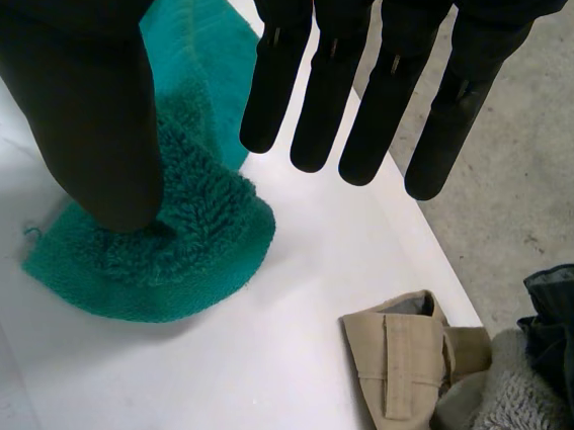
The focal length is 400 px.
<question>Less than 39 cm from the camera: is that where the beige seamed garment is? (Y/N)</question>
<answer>Y</answer>
